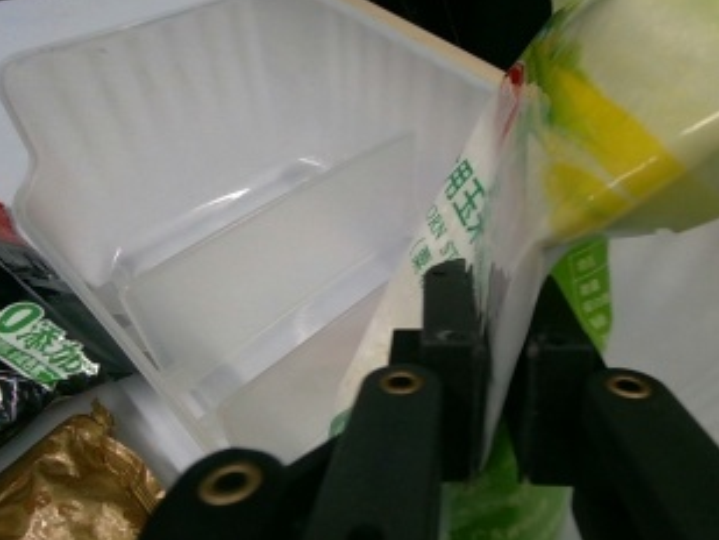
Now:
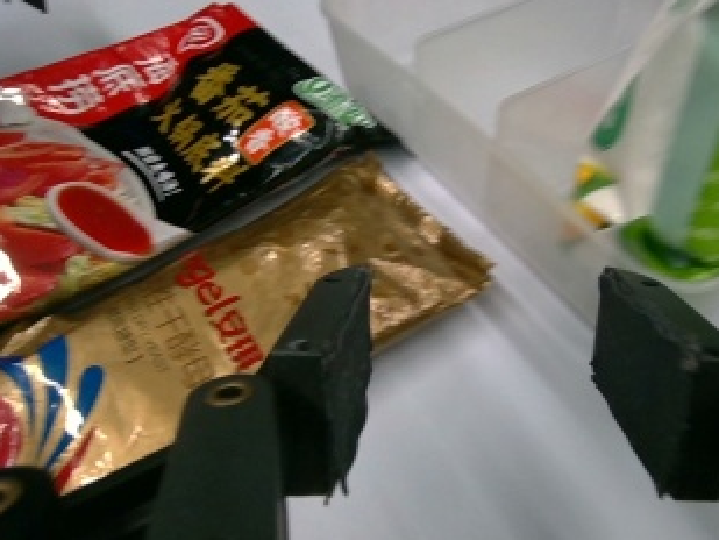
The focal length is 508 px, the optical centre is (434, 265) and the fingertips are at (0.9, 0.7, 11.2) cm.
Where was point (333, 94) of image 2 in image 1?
[37, 330]
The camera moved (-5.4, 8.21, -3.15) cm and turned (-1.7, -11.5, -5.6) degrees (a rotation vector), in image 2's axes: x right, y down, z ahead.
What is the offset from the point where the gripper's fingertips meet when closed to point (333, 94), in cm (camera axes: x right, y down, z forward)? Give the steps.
In image 1: (37, 330)
Lens distortion: small
With the camera's turn undone = (37, 330) rotated by (1.7, 11.5, 5.6) degrees = (178, 278)
Parallax in y = 278 - 94 = 184 px
Pixels from centre = 278 - 265 = 13 px
Depth = (focal length · move down - pixels from centre · move ahead) / parallax = (508 · 8.21 - 13 · (-3.15)) / 184 = (4170.68 - (-40.95)) / 184 = 4211.63 / 184 = 22.9 cm
Right of the camera = (x - centre x) · depth / focal length = (333 - 434) · 22.9 / 508 = -4.6 cm
Down from the camera = (y - centre y) · depth / focal length = (94 - 265) · 22.9 / 508 = -7.7 cm
Offset = (right, down, depth) - fingertips = (-4.6, -7.7, 22.9) - (0.9, 0.7, 11.2) = (-5.5, -8.4, 11.7) cm
Between the fingers? no
